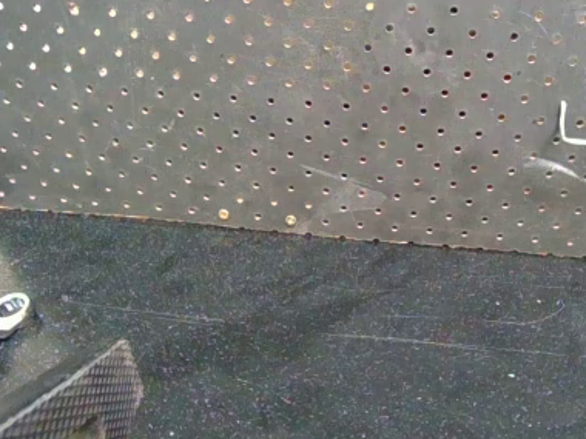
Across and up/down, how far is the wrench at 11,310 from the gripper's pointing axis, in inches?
Left by 9.1 in, down by 5.3 in.
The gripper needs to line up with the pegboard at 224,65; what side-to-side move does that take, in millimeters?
Left by 111 mm.
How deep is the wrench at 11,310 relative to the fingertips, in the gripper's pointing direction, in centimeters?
15.5 cm.
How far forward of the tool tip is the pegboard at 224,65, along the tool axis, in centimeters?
25.6 cm.
